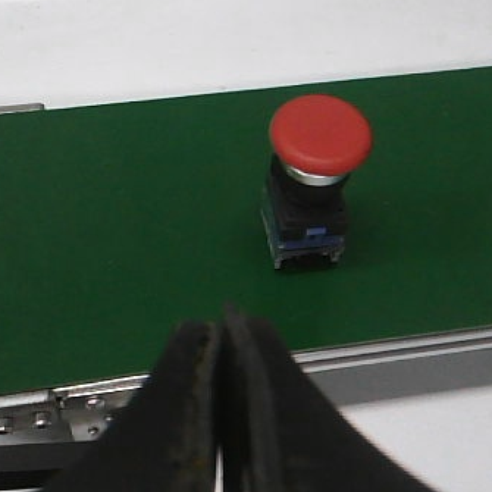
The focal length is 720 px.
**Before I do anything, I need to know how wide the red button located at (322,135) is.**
Best guess: 3.7 cm.

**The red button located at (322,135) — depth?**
It's about 26.4 cm away.

